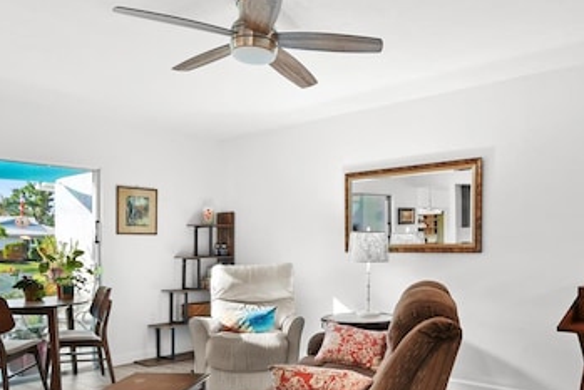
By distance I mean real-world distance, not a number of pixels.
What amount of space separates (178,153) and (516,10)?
4262 mm

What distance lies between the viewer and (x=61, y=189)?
563cm

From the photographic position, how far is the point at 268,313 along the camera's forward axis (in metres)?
4.64

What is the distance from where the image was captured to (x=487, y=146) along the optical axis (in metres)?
4.24

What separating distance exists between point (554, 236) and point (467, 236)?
71 cm

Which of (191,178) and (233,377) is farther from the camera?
(191,178)

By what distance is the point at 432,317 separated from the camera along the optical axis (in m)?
2.34

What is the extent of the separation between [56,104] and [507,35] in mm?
4029

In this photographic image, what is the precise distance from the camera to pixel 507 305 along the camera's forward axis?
13.1 feet

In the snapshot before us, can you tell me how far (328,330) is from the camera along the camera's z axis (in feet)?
12.4

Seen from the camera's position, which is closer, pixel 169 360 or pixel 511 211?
pixel 511 211

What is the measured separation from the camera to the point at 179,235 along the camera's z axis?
6.36 meters

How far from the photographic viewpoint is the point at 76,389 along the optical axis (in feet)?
15.4

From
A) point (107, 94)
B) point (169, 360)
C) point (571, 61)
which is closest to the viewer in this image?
point (571, 61)

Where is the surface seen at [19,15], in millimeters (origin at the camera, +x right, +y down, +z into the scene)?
(-1501, -984, 3353)

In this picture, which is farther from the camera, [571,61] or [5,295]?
[5,295]

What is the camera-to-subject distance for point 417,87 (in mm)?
4485

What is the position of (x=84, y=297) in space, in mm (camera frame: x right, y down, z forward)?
(-2012, 1021, 5549)

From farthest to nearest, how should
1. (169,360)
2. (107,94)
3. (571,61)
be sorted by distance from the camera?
(169,360)
(107,94)
(571,61)

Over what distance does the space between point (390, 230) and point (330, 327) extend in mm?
1415

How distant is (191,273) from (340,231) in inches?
80.9

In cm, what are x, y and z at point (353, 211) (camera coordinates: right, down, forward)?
(60, 17, 516)

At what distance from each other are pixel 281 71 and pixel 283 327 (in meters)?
2.40
